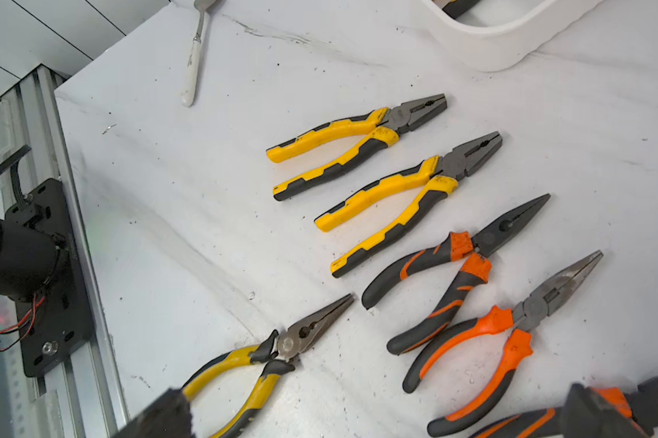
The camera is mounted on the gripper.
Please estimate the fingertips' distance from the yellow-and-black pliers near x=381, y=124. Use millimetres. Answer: 283 mm
